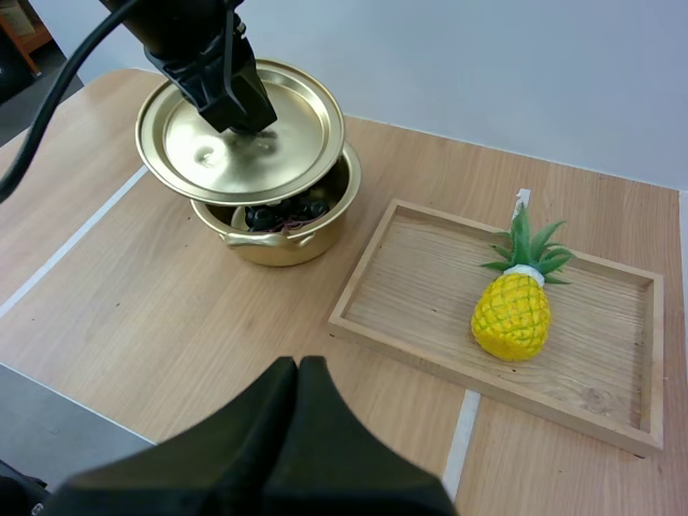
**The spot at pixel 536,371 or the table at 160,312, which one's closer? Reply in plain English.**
The spot at pixel 536,371 is nearer the lens.

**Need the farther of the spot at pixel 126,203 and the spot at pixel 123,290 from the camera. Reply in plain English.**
Looks like the spot at pixel 126,203.

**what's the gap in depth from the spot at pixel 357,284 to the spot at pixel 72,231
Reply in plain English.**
About 8.5 centimetres further away.

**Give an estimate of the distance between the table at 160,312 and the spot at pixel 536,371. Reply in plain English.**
34.4 centimetres

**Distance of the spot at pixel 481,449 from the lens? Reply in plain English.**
Estimated at 31.6 centimetres.

